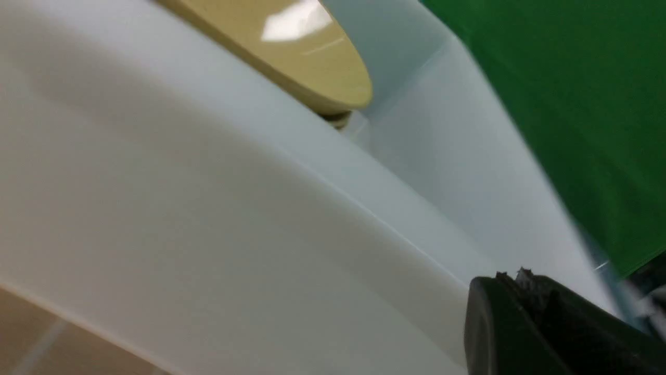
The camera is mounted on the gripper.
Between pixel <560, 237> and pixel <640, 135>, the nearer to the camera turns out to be pixel <560, 237>.
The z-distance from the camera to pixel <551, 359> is eighty-four millimetres.
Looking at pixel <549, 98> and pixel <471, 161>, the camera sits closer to pixel <471, 161>.
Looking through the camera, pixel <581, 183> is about seven hundred seventeen millimetres away.
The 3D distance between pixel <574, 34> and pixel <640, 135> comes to one hundred eighty-two millimetres.
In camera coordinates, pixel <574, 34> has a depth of six hundred one millimetres.
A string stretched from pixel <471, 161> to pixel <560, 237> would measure one hundred twenty-six millimetres.
